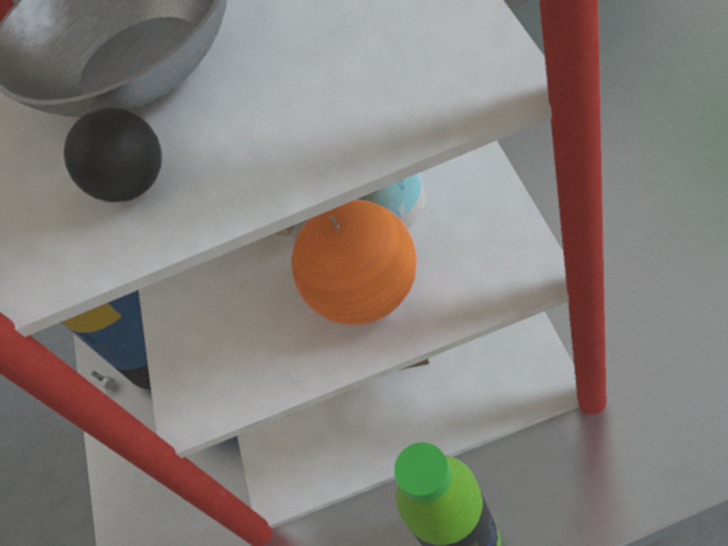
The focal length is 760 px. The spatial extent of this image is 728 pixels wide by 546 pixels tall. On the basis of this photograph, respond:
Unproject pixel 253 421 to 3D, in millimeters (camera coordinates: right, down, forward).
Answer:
(-66, 89, 452)

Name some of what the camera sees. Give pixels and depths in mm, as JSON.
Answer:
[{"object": "ball", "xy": [113, 155], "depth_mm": 326}, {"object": "bottle", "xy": [441, 499], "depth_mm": 422}, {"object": "bowl", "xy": [102, 51], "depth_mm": 428}]

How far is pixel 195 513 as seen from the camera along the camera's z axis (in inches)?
23.81

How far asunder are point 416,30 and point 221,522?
0.35 meters

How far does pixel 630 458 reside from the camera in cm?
53.8

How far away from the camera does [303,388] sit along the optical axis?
1.494ft

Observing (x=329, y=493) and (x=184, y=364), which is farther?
(x=329, y=493)

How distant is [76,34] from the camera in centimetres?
42.9

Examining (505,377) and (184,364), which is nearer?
(184,364)

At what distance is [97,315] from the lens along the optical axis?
584mm

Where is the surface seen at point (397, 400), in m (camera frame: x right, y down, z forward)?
(0.027, 0.102, 0.605)

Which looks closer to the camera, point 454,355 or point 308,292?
point 308,292

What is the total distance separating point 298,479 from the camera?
23.23 inches

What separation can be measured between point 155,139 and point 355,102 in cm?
9.3

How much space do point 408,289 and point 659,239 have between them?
0.29 metres

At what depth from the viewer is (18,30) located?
41.2 cm

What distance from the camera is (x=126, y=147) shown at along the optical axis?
0.33m

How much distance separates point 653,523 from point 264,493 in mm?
285
